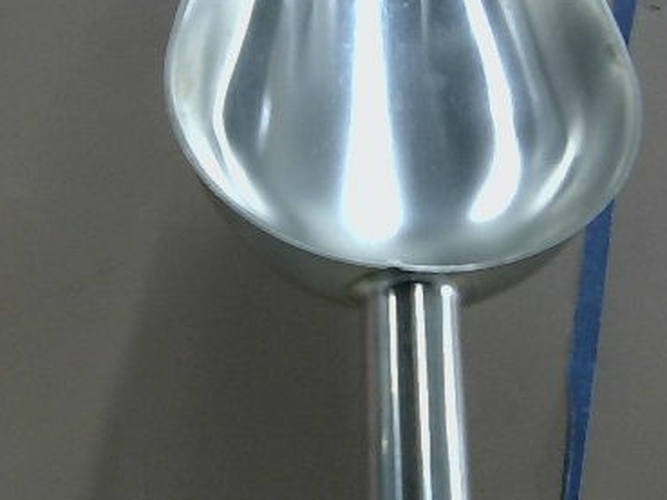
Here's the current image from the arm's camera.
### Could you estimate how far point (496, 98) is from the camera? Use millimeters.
It's about 178 mm away.

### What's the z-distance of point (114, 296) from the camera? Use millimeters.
Close to 321 mm.

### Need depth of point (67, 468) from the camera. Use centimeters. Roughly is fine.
The depth is 31 cm.

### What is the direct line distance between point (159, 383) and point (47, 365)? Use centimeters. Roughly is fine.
~4 cm

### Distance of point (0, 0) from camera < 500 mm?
yes

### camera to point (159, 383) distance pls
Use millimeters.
Close to 316 mm.

